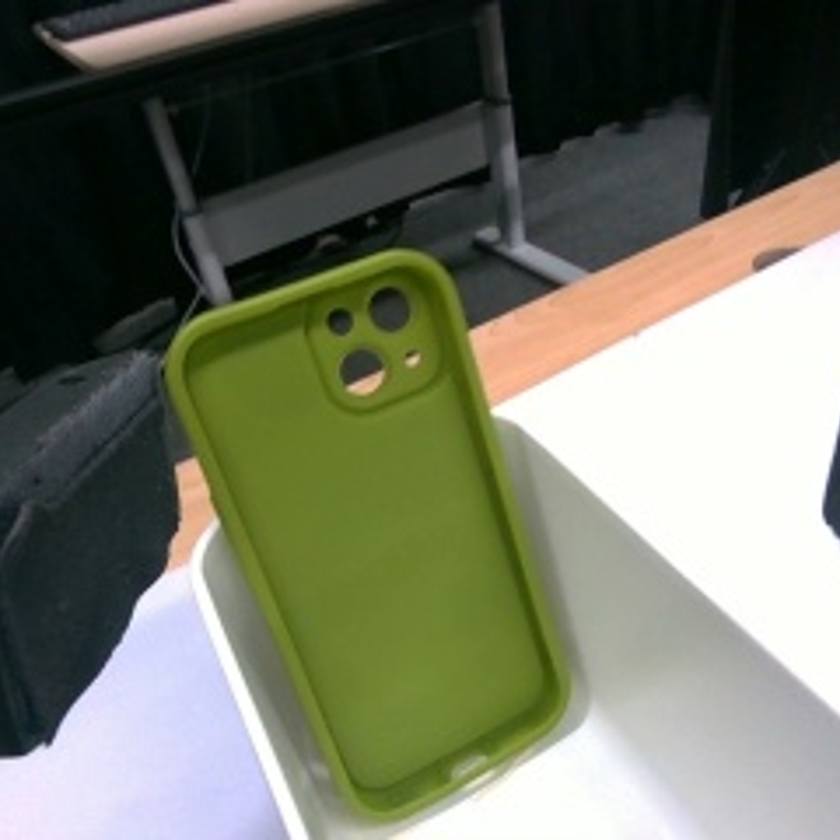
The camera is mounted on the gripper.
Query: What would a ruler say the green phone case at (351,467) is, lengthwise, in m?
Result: 0.151 m
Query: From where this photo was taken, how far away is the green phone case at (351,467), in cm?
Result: 20.6 cm
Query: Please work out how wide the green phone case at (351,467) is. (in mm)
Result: 74 mm
